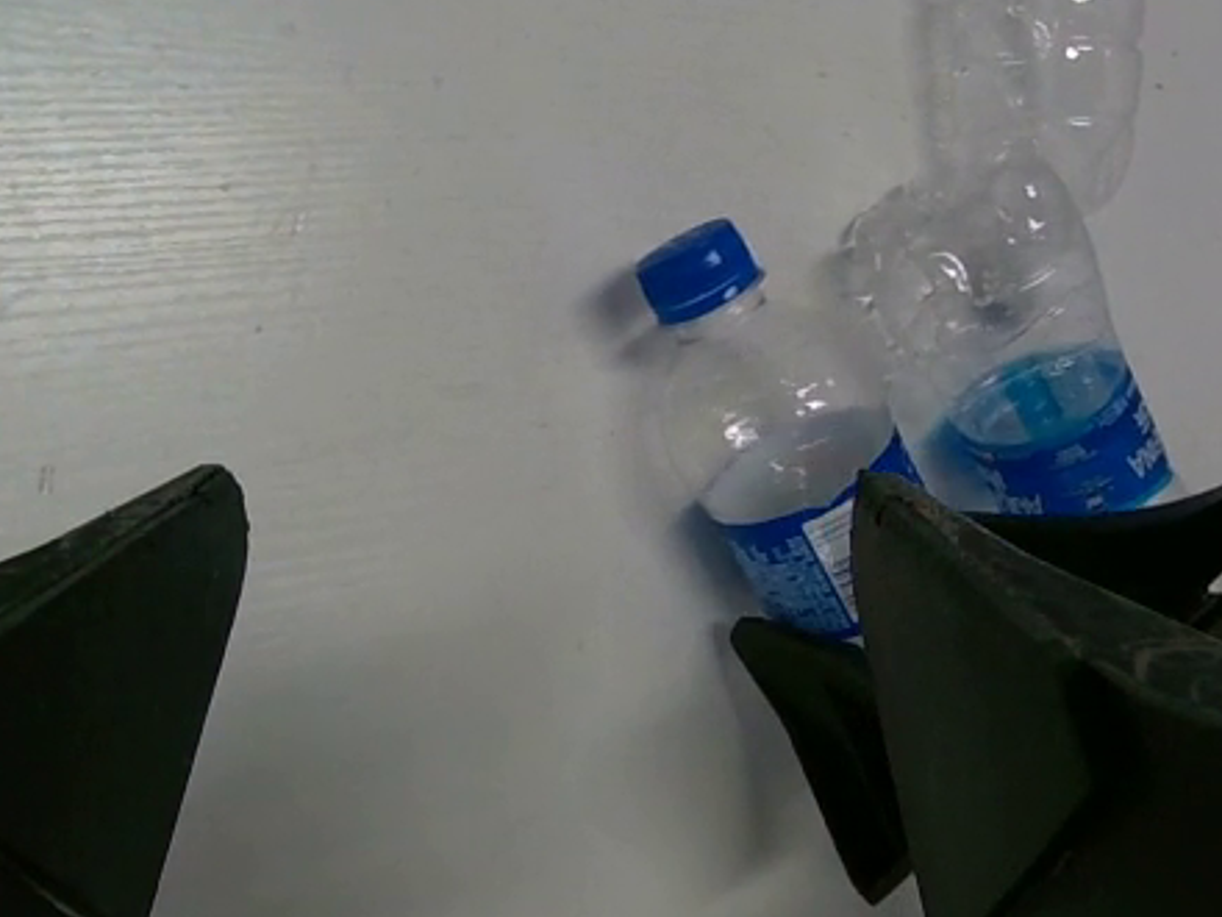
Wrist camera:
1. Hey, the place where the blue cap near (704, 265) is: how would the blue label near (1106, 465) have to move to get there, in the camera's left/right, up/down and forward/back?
Left: 131 millimeters / up: 57 millimeters / back: 50 millimeters
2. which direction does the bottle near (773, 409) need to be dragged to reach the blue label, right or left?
Right
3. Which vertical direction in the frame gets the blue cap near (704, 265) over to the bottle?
Down
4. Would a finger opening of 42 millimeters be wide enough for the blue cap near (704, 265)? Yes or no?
Yes
